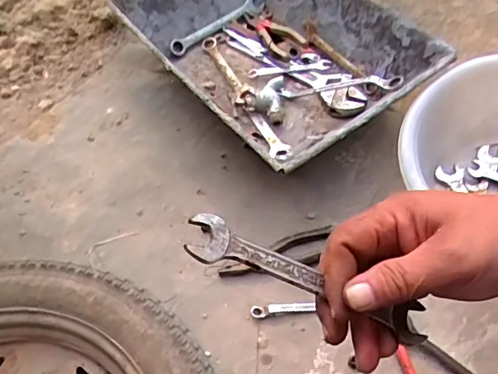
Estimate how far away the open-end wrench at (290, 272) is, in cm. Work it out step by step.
Edges: (207, 242), (426, 336)
Physical size across the view: about 13.9 cm
Apparent size = sqrt((426 - 207)^2 + (336 - 242)^2) = 238 px
Focal length: about 510 px
Depth = focal length * physical size / apparent size = 510 * 13.9 / 238 = 29.8 cm
